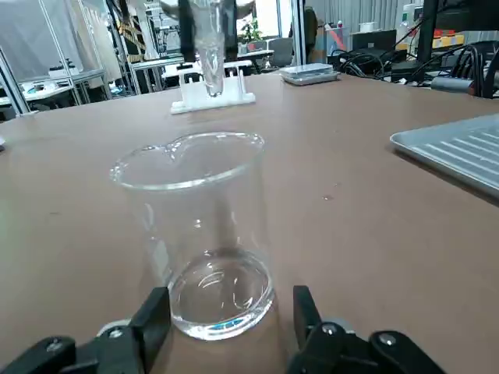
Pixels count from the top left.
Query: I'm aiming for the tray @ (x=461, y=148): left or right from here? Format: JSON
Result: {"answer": "right"}
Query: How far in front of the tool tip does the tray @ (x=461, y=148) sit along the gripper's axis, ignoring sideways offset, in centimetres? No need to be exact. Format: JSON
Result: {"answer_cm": 20}
